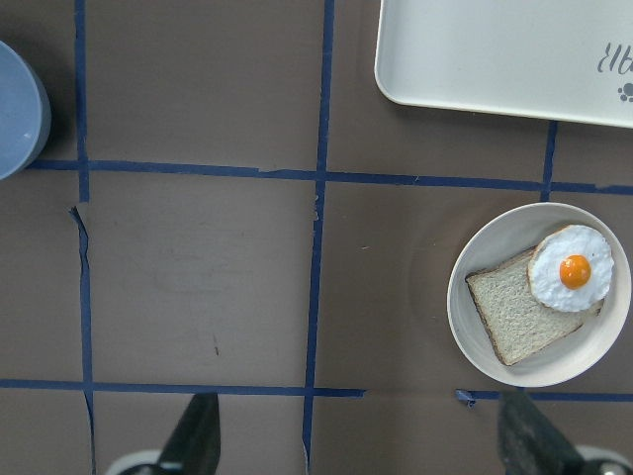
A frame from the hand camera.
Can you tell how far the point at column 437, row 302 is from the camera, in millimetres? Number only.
507
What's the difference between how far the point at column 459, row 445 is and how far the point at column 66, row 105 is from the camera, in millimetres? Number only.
100
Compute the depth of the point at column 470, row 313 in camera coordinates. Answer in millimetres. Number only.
492
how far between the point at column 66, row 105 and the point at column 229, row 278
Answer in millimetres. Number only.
230
